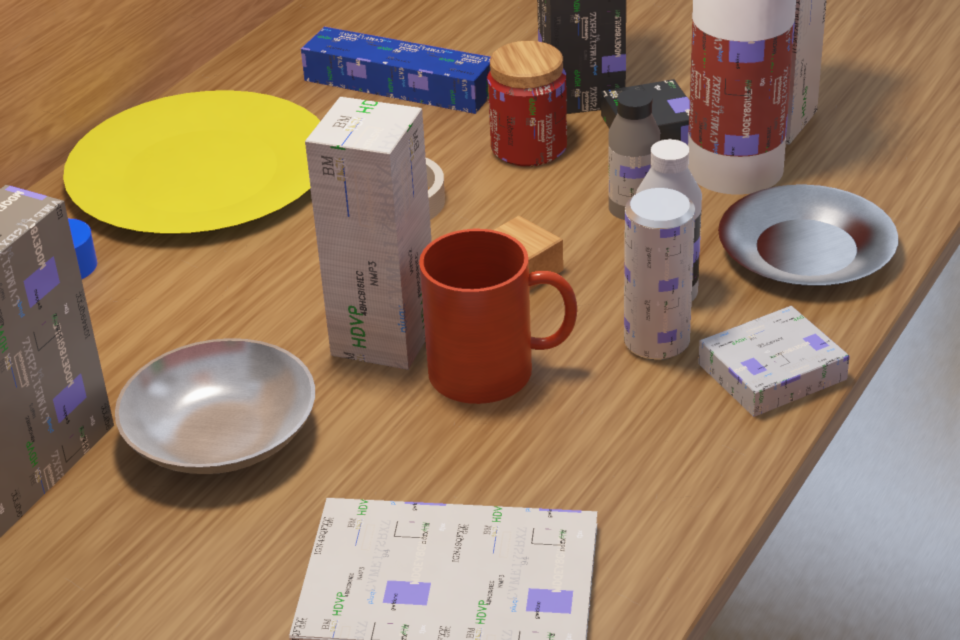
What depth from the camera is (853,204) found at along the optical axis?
1.53 meters

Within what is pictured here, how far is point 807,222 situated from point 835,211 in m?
0.03

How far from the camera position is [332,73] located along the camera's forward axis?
5.752ft

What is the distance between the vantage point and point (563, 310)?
4.751 feet

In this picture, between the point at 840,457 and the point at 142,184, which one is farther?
the point at 840,457

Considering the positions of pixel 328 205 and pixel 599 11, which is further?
pixel 599 11

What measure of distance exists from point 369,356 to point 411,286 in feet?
0.24

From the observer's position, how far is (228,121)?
1702mm

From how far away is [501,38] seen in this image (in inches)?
72.03

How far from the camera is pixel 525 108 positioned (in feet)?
5.19

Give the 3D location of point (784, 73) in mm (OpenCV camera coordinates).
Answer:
(265, -215, 1519)

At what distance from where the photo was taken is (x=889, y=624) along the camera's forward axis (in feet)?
6.67

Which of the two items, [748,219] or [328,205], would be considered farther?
[748,219]

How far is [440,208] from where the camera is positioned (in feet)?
5.16

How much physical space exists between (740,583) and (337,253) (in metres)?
0.94

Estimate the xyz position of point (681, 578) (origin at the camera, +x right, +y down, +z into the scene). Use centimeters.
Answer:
(13.9, 17.8, 119.9)

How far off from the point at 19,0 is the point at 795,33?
2.279ft

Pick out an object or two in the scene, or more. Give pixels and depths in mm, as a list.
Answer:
- box (397,69): 1716 mm
- plate (808,234): 1513 mm
